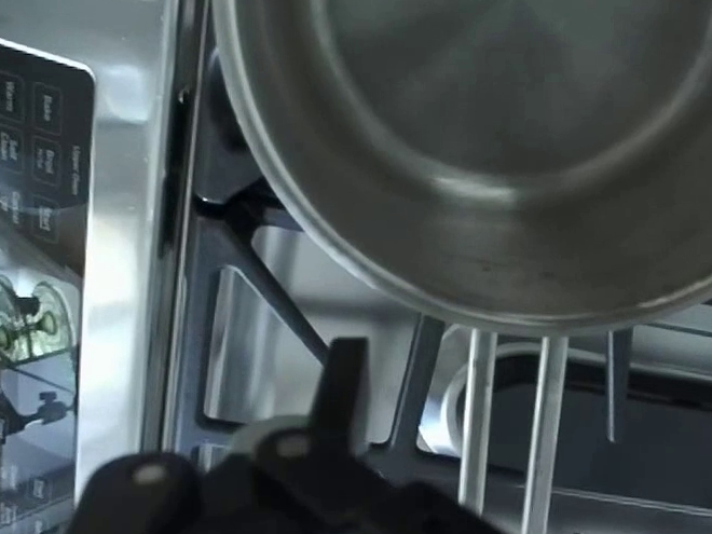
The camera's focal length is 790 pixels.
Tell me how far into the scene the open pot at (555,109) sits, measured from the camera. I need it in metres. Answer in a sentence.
From the viewpoint of this photo, the open pot at (555,109) is 0.286 meters away.
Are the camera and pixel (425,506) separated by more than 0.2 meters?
No
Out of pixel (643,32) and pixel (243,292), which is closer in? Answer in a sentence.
Out of pixel (643,32) and pixel (243,292), closest to the camera is pixel (643,32).
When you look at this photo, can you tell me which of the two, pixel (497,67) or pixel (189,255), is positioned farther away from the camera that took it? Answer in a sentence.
Ranking pixel (497,67) and pixel (189,255) by depth, the farther comes out as pixel (189,255).
